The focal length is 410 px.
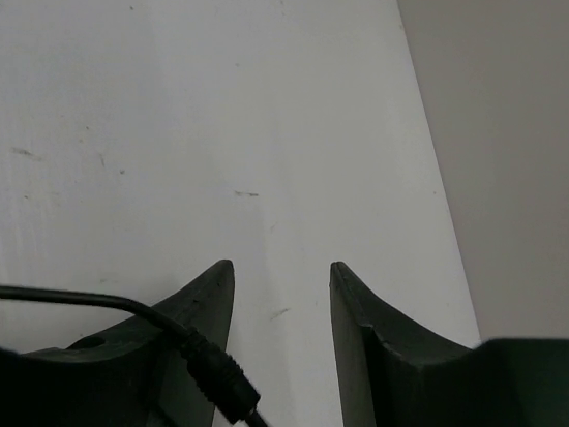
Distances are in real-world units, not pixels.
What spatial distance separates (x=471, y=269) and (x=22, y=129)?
44.1 cm

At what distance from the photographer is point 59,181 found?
0.143m

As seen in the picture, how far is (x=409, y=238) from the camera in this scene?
35.6 centimetres

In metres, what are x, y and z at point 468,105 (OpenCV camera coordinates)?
(0.204, -0.120, 0.444)

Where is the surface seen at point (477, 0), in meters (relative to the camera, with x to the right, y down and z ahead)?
(0.210, -0.232, 0.433)

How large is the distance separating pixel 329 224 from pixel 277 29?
135 millimetres

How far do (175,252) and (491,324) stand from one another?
0.397 meters

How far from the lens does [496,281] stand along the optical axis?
1.421 feet

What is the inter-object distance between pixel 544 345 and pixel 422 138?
1.445 feet

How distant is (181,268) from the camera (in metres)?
0.173

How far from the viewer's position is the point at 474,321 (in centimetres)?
44.0

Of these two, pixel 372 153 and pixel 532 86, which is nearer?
pixel 372 153

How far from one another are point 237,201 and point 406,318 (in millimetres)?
130

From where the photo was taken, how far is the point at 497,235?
1.414ft

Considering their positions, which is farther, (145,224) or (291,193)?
(291,193)

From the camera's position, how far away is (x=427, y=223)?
39.7cm

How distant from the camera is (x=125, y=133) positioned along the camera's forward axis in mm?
167

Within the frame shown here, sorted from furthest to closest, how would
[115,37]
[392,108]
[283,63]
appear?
[392,108], [283,63], [115,37]

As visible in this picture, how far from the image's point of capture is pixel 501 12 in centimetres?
41.8

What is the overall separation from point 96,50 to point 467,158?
39.7 centimetres

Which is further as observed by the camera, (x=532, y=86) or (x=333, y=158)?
(x=532, y=86)

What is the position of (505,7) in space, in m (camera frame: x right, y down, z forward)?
(0.231, -0.216, 0.416)

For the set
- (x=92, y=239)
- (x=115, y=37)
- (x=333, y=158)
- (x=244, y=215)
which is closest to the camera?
(x=92, y=239)
